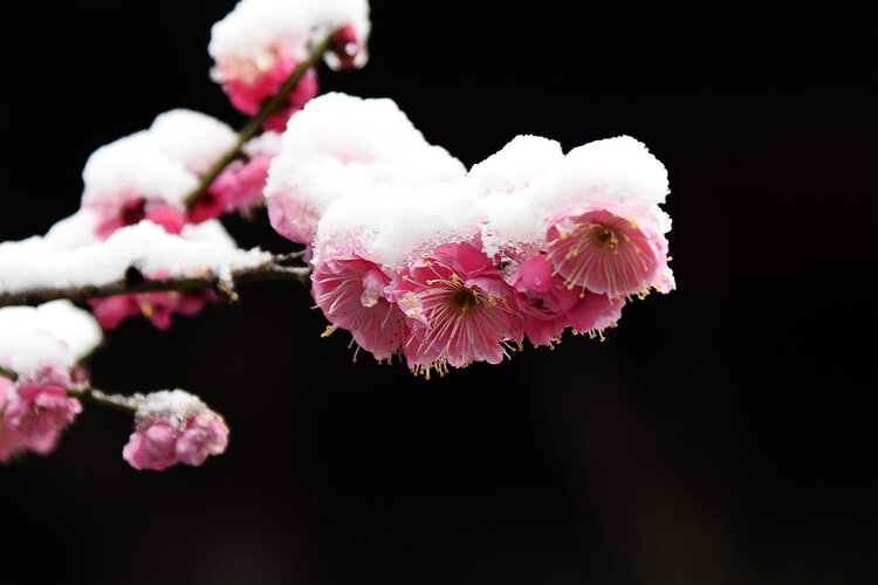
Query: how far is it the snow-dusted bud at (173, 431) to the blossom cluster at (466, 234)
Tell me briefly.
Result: Somewhere around 99 mm.
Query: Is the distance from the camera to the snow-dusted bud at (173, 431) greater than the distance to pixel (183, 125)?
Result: No
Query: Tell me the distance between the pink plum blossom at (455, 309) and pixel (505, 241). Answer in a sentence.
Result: I'd say 28 mm.
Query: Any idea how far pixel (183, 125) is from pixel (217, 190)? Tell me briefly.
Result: About 25 mm apart.
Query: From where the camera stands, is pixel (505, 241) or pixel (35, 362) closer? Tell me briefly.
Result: Pixel (505, 241), it seems.
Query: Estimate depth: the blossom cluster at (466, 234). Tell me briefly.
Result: Around 227 mm.
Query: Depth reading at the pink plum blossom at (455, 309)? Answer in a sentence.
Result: That's 246 mm.
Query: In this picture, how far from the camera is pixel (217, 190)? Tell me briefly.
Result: Roughly 350 mm from the viewpoint.
